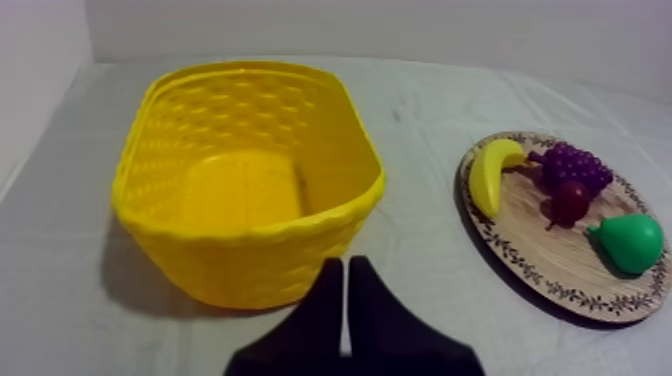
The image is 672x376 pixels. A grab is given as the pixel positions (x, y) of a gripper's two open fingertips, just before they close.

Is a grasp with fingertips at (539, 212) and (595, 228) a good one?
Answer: No

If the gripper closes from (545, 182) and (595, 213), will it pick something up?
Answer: No

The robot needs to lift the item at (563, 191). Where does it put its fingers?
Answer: [[538, 199], [593, 217]]

